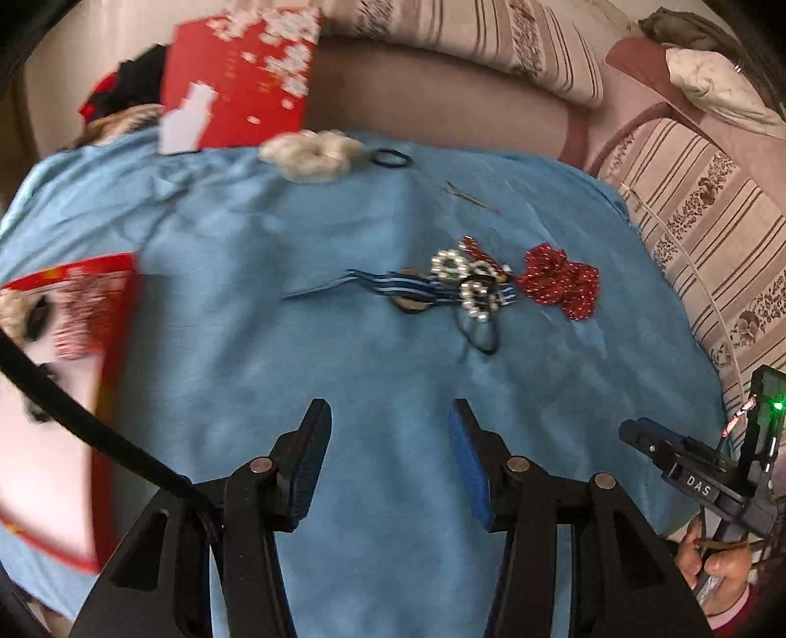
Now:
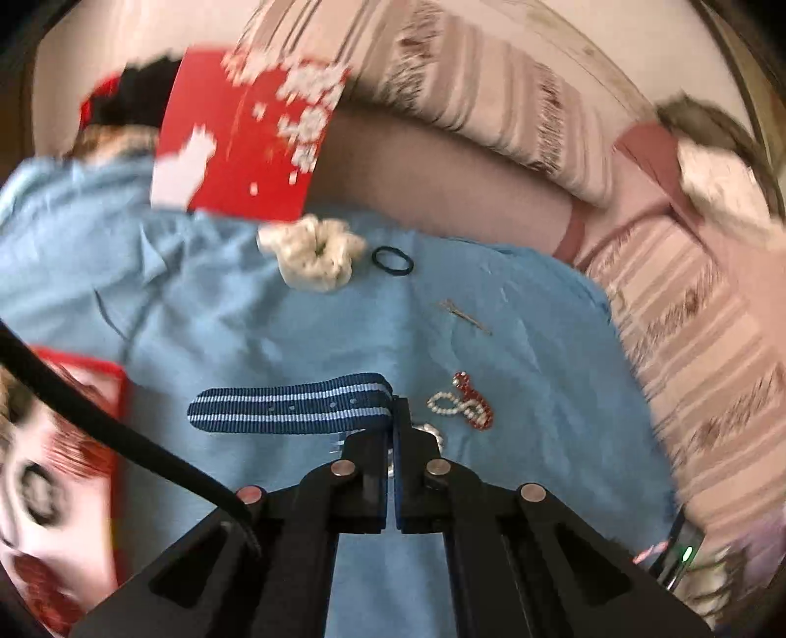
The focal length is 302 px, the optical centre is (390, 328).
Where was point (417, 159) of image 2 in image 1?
[403, 79]
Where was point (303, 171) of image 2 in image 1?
[296, 96]
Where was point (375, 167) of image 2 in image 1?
[365, 91]
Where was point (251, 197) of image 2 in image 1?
[252, 127]
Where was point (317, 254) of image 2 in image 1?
[315, 154]
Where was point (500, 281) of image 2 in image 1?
[505, 176]
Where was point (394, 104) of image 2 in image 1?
[370, 34]
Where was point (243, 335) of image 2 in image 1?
[248, 216]
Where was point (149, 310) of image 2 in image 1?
[162, 222]
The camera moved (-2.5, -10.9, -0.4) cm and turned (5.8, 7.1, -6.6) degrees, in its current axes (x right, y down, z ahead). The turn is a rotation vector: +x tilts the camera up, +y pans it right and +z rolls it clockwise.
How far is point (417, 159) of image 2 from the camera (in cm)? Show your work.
Match in image 1: (403, 79)
Lens distortion: too large to triangulate
Depth by eye ≈ 43.5 cm
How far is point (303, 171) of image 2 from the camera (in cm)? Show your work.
Match in image 1: (296, 96)
Lens distortion: too large to triangulate
Depth by eye ≈ 33.7 cm
